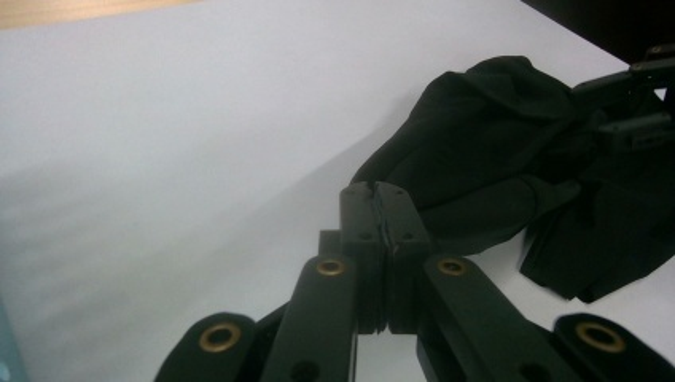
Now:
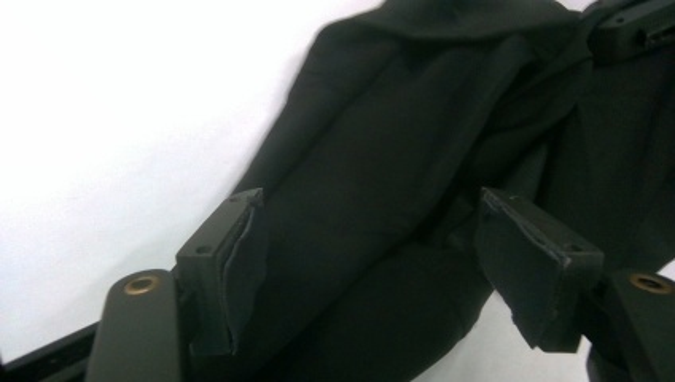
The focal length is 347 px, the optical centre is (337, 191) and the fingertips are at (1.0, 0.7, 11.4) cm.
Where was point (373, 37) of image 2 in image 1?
[472, 93]
